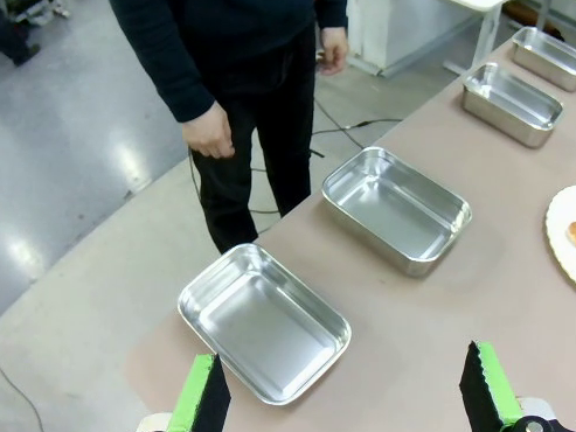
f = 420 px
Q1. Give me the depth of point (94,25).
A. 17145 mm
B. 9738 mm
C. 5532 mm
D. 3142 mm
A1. D.

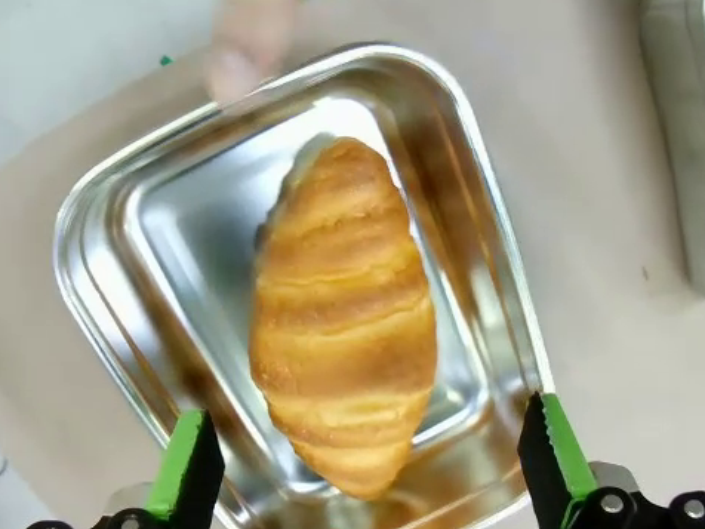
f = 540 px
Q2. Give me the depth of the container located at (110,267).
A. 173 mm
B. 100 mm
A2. A.

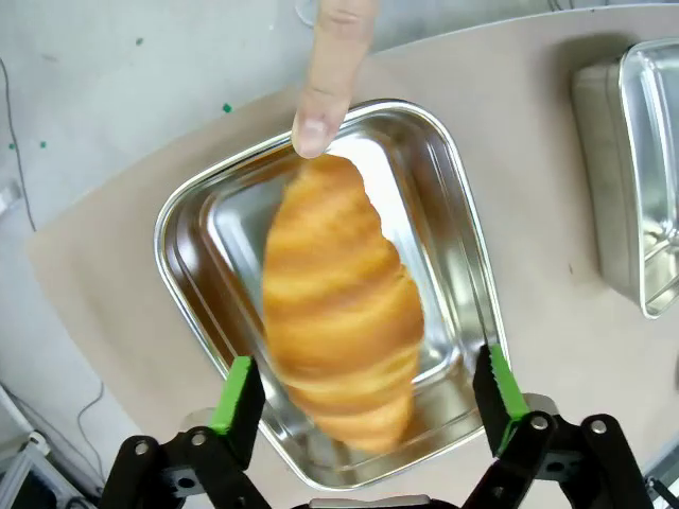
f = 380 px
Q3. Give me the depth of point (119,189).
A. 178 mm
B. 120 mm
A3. A.

